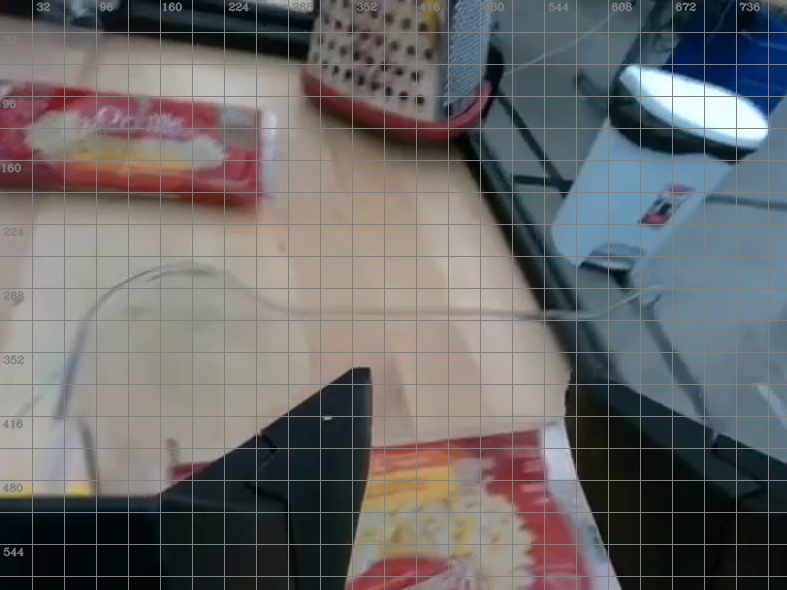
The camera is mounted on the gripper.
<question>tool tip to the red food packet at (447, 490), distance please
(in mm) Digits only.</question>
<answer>108</answer>
